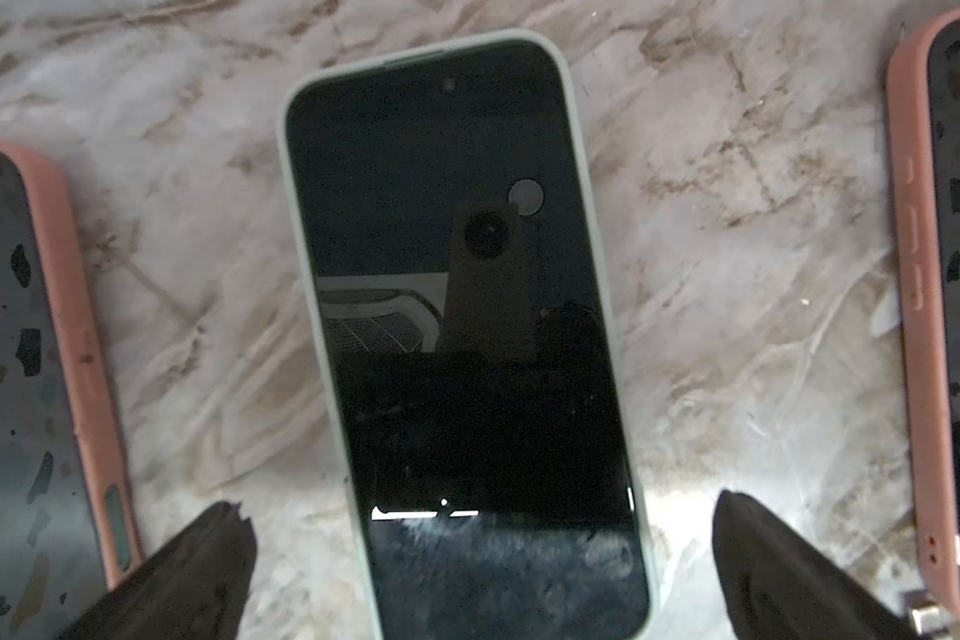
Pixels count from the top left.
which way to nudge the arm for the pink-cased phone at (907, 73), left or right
right
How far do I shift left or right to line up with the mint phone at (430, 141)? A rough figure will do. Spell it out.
left: thirteen millimetres
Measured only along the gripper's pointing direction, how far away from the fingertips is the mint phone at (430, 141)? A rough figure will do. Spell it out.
fifty-four millimetres
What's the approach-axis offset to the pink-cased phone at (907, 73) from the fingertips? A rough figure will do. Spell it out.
sixty-three millimetres
